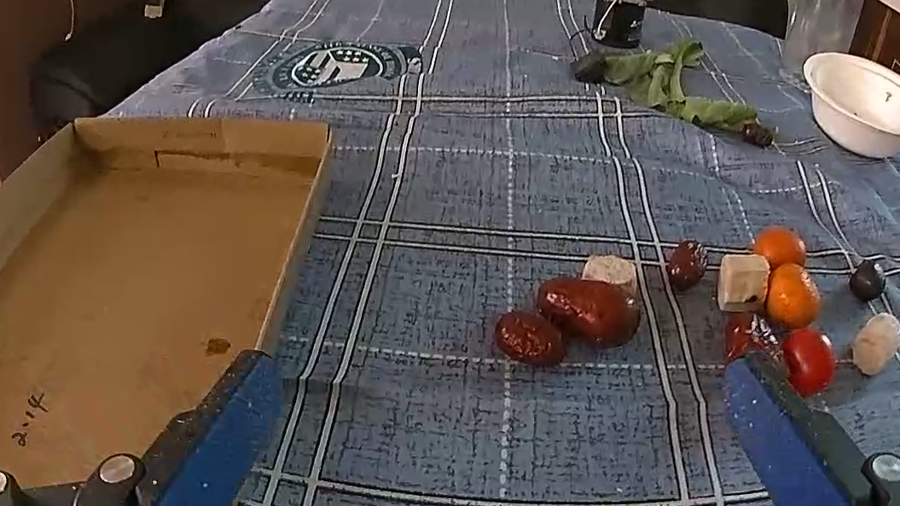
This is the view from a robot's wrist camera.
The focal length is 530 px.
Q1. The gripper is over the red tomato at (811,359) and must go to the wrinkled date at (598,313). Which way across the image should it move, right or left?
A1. Left.

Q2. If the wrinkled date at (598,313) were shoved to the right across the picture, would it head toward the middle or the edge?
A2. The edge.

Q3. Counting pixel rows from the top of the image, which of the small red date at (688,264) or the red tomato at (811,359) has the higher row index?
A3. The red tomato.

